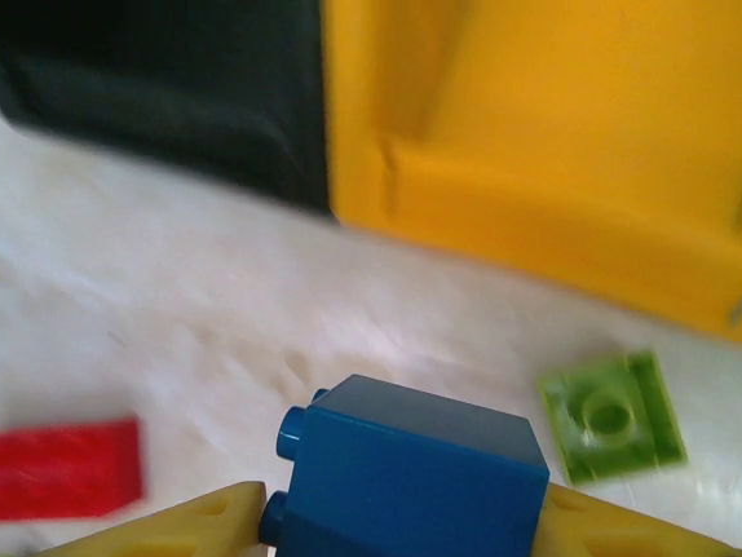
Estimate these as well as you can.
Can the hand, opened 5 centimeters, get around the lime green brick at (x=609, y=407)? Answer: yes
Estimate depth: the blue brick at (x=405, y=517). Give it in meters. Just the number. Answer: 0.076
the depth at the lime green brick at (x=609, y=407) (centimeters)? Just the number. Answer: 13.8
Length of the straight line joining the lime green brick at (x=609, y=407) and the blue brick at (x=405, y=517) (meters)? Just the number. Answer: 0.085
